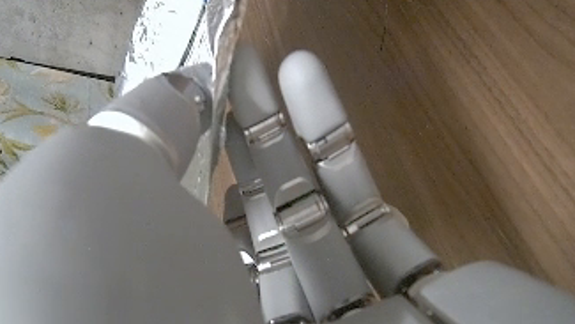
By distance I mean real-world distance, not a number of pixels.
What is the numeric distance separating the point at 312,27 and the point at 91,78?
571 millimetres

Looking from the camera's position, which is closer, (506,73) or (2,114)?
(506,73)

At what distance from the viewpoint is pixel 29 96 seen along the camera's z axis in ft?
2.38

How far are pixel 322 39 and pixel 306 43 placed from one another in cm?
2.9

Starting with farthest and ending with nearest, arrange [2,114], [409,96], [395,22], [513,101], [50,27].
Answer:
1. [50,27]
2. [2,114]
3. [395,22]
4. [409,96]
5. [513,101]

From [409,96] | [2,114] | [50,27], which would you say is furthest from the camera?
[50,27]

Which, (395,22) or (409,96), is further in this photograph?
(395,22)

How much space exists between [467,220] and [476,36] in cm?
11.6

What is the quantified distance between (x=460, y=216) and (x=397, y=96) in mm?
111

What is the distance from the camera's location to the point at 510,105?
10.70 inches

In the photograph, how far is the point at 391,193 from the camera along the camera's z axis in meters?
0.33

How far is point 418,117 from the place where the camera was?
12.94 inches

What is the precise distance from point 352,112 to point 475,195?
0.15 m

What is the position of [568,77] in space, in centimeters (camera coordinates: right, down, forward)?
(15.2, -4.0, 24.8)

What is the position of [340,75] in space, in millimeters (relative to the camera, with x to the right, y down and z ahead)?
(49, -76, 418)

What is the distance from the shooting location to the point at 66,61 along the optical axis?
0.93 meters

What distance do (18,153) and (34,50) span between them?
13.92 inches

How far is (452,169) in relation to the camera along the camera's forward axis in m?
0.29

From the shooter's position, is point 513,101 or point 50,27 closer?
point 513,101

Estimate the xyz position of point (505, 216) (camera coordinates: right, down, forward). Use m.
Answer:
(0.131, 0.033, 0.258)

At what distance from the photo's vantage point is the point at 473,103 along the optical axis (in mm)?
293

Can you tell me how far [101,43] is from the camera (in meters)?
0.93

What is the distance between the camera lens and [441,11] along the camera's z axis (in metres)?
0.33
